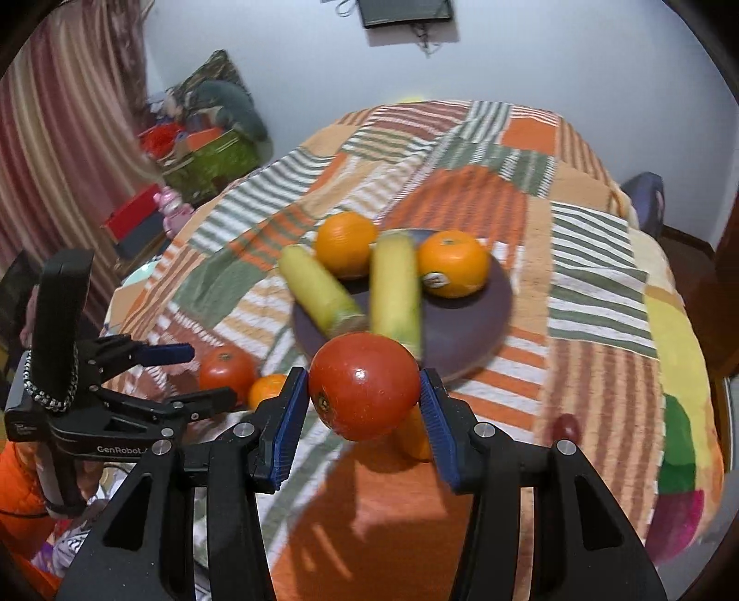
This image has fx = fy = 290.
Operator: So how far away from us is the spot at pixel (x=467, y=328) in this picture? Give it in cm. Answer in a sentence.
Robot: The camera is separated from the spot at pixel (x=467, y=328) by 21.3 cm.
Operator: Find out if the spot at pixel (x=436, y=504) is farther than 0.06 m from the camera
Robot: Yes.
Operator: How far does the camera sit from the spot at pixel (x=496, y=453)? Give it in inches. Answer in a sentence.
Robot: From the viewpoint of this photo, the spot at pixel (x=496, y=453) is 2.5 in away.
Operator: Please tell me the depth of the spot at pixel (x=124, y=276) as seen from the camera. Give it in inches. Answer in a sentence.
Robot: In camera coordinates, the spot at pixel (x=124, y=276) has a depth of 30.9 in.
